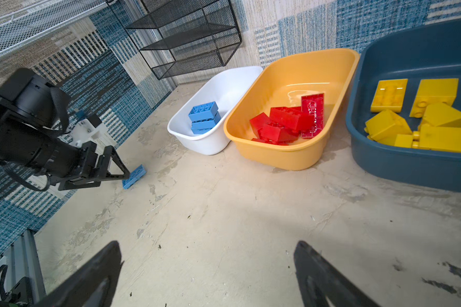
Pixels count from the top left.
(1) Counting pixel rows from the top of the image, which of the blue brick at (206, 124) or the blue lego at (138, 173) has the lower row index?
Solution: the blue brick
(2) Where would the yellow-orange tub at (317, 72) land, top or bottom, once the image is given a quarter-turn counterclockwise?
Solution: top
